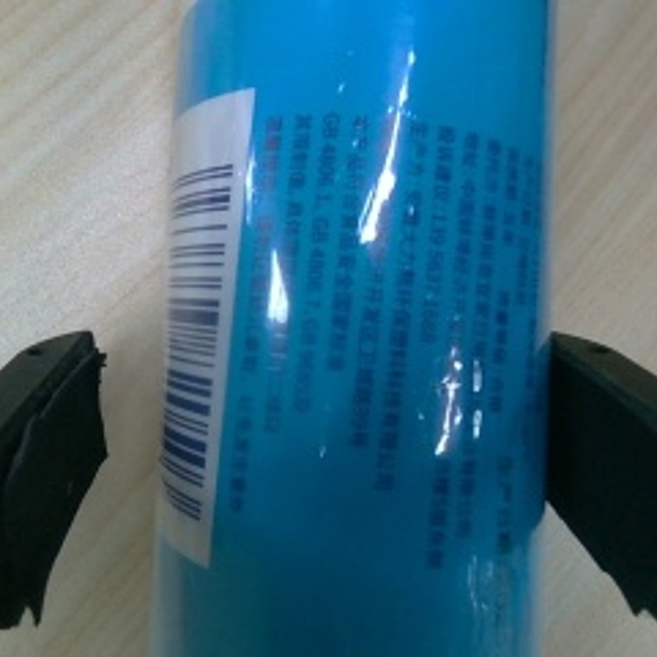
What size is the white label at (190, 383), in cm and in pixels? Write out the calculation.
Physical span ≈ 5.2 cm
Endpoints: (175, 549), (216, 96)
Span in the image = √((216 − 175)² + (549 − 96)²) = 455 px
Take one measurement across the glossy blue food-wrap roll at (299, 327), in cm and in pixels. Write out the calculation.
Physical span ≈ 4.3 cm
Endpoints: (167, 327), (545, 329)
Span in the image = √((545 − 167)² + (329 − 327)²) = 378 px
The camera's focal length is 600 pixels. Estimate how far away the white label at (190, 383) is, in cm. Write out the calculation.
Distance = focal length × physical span ÷ span in the image = 600 × 5.2 ÷ 455 = 6.9 cm
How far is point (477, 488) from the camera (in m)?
0.063
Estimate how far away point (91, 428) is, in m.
0.092
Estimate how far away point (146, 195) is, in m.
0.124
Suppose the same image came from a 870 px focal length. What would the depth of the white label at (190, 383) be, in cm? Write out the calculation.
Distance = focal length × physical span ÷ span in the image = 870 × 5.2 ÷ 455 = 9.9 cm
